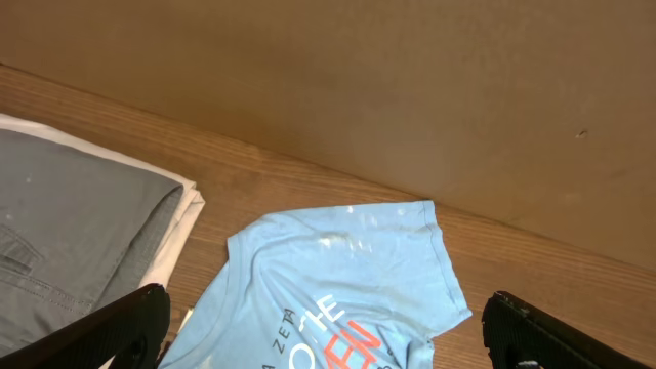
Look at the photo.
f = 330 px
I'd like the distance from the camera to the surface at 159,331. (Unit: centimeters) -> 9cm
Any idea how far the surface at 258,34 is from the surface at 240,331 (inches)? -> 13in
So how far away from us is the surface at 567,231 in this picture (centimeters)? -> 56cm
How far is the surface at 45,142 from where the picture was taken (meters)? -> 0.37m
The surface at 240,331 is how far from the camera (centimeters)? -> 40cm
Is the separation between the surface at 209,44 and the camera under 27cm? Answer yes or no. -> no
